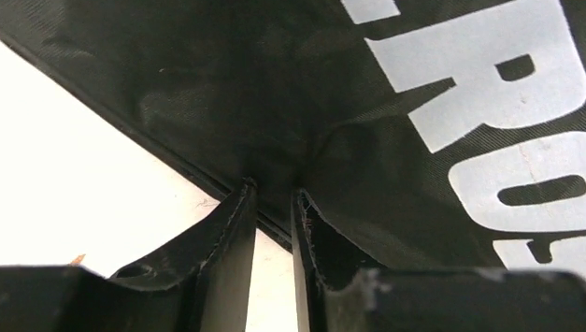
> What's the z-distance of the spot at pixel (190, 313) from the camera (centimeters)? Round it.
~7 cm
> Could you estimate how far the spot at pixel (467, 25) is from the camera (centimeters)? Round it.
~13 cm
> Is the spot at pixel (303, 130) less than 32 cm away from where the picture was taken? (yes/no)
yes
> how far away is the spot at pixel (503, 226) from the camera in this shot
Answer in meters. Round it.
~0.17 m
